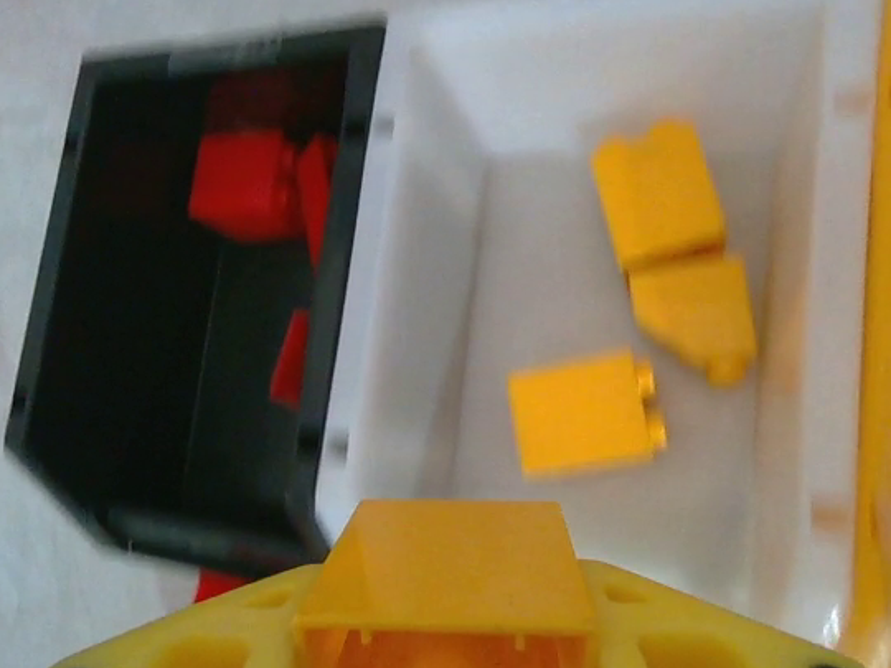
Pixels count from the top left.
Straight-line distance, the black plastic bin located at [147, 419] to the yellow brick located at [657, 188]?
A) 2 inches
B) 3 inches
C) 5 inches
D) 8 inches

D

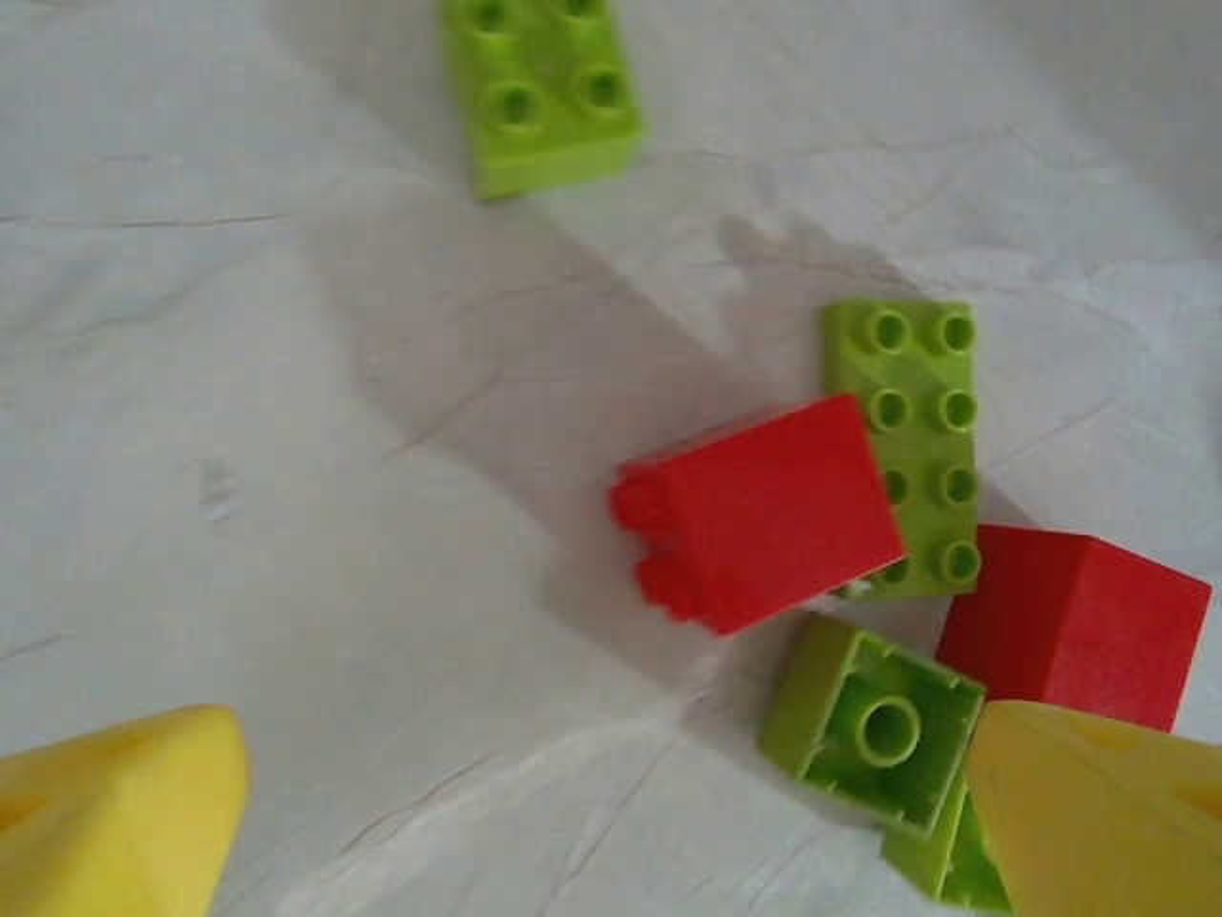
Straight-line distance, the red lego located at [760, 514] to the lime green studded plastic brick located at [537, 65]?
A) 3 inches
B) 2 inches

A

